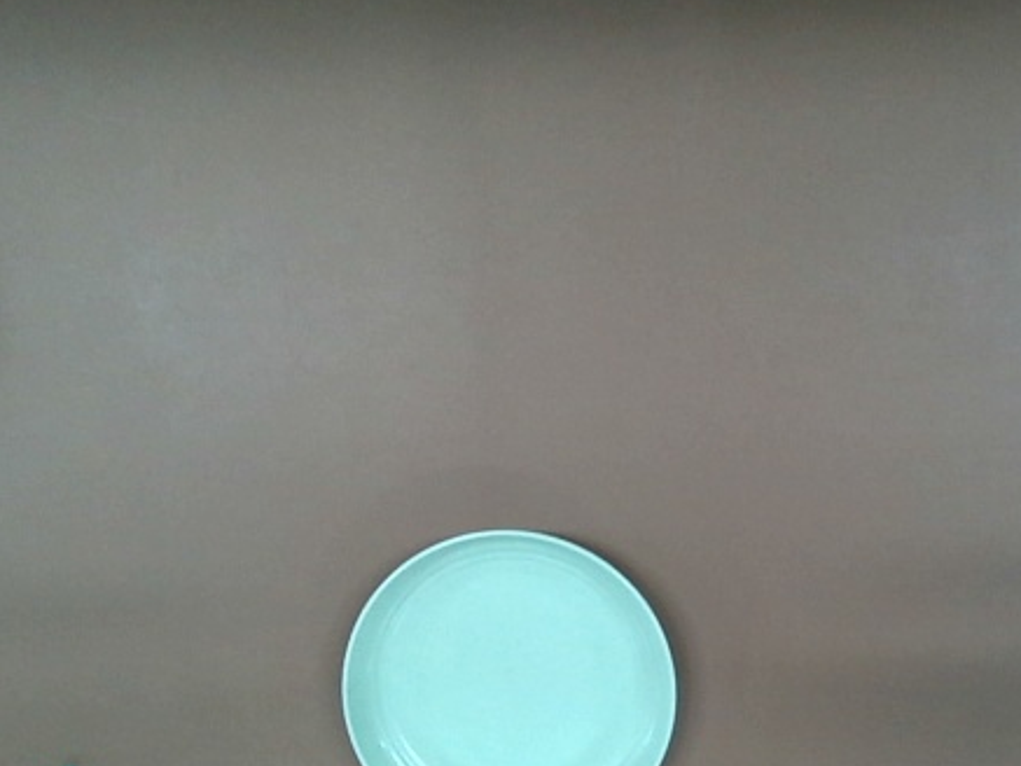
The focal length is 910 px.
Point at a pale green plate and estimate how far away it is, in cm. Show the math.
Location: (508, 662)
Edges: (344, 691), (674, 691)
Apparent span = 674 - 344 = 330 px
True span: about 19.8 cm
Distance from the camera = focal length * true span / apparent span = 910 * 19.8 / 330 = 54.6 cm
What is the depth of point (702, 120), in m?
0.52
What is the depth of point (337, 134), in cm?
53.1
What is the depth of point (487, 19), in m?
0.52
